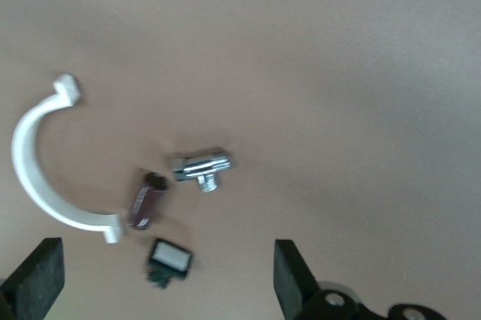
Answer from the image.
**Question:** Please give the three-axis offset from the jaws to the metal fitting near (202, 167). (in centimeters)
**Answer:** right 2 centimetres, up 0 centimetres and forward 20 centimetres

**Question:** How far are the tips of the gripper jaws from the white curved clip near (39, 175)? (in centimeters)
**Answer:** 31 centimetres

